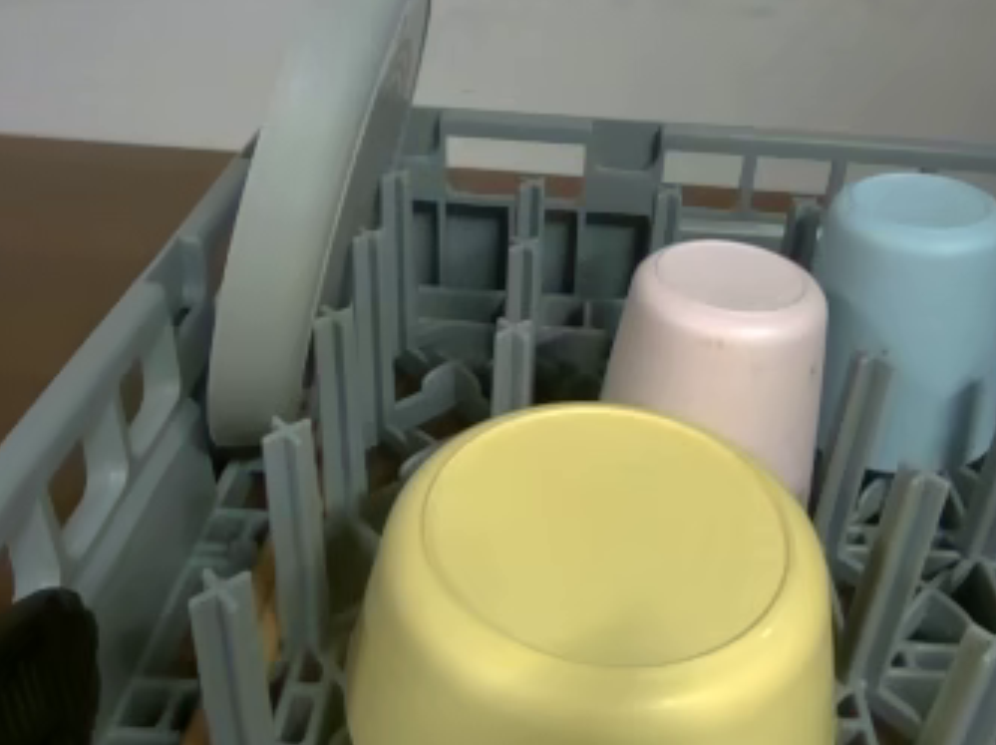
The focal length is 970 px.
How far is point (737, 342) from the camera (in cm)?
26.7
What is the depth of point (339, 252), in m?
0.295
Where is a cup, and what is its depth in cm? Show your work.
Pixel: (719, 351)
Edges: (621, 329), (819, 385)
Size in the image = sqrt((819 - 621)**2 + (385 - 329)**2) = 206 px
Real size ~ 6.0 cm
Depth = focal length * real size / size in the image = 970 * 6.0 / 206 = 28.3 cm
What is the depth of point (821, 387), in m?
0.322
